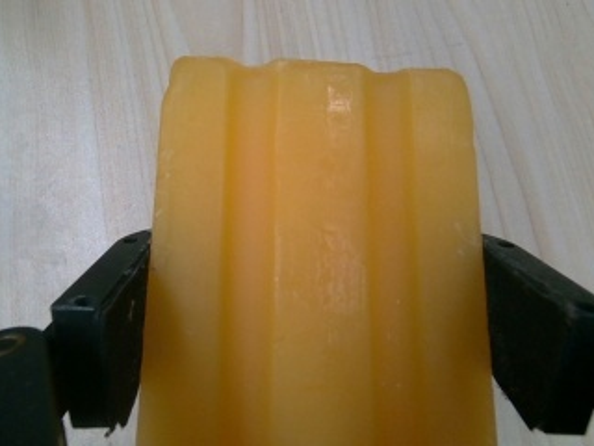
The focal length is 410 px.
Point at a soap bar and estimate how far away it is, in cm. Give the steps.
Pixel: (318, 342)
Edges: (153, 251), (481, 251)
Size in pixels = 481 - 153 = 328 px
Physical size ≈ 6.4 cm
Depth = focal length * physical size / size in pixels = 410 * 6.4 / 328 = 8.0 cm
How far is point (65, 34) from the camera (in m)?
0.188
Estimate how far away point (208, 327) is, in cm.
7.6
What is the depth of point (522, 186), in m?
0.183
